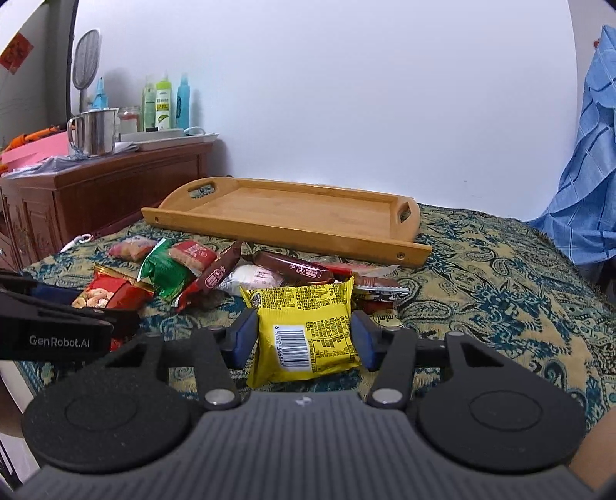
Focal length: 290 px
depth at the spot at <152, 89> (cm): 69.2
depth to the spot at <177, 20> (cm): 67.1
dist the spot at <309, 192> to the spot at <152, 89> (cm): 62.2
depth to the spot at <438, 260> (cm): 31.5
